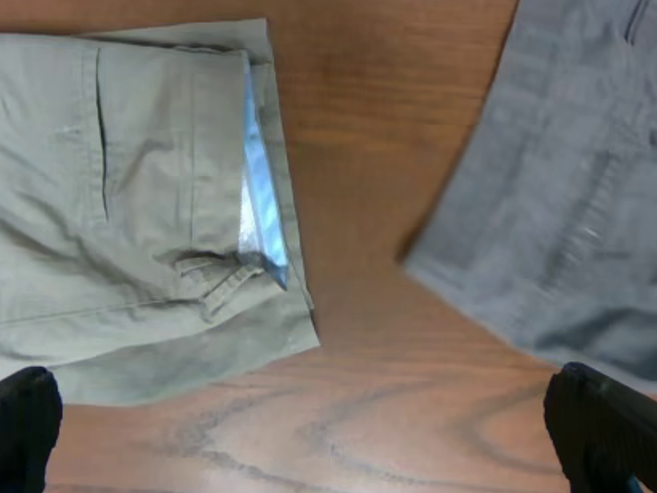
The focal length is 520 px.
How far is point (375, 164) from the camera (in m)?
0.420
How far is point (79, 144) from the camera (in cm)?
38.3
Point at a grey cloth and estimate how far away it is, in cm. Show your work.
Pixel: (79, 274)
Endpoints: (92, 39), (108, 403)
Span in pixels = √((108 - 92)² + (403 - 39)²) = 364 px
True span ≈ 26.1 cm
Depth = focal length · true span / span in pixels = 520 · 26.1 / 364 = 37.3 cm
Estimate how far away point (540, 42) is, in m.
0.441
